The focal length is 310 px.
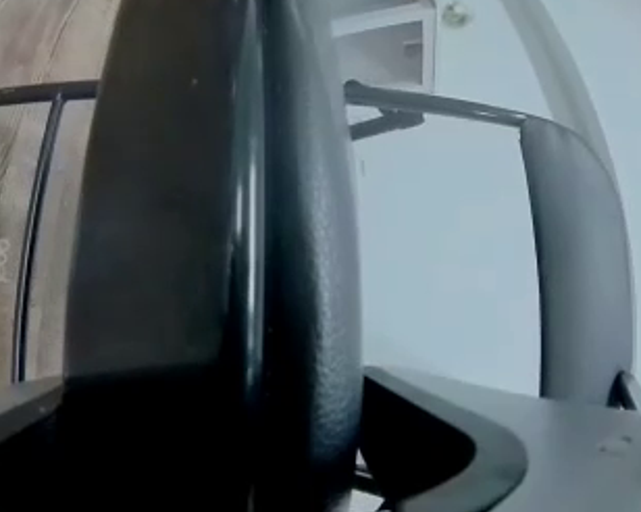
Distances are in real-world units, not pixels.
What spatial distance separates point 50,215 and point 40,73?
0.758 feet

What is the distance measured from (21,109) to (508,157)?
72.52 inches

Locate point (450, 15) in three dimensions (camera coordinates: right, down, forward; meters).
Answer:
(0.846, -1.352, 1.564)

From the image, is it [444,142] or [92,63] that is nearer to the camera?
[92,63]

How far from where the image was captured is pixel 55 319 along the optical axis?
35.7cm

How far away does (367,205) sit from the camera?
1626 millimetres

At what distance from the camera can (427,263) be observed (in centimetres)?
152.1

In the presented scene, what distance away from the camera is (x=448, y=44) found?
1.636 m

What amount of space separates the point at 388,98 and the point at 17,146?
0.494 m

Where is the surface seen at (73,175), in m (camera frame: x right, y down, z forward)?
(-0.387, -0.125, 0.387)

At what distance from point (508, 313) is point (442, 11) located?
5.405 feet

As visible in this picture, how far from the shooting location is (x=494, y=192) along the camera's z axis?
1489 mm

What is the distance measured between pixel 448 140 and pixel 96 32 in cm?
159.7

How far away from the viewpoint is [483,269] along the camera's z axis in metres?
1.457

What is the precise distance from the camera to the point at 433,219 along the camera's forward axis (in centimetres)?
154.1

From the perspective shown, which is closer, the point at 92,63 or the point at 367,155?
the point at 92,63

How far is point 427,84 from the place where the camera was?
5.114 ft

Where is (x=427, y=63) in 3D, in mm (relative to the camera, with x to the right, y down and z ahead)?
(565, -906, 1396)

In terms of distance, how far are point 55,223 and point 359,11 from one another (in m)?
2.225

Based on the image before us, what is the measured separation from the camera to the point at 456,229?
1511mm
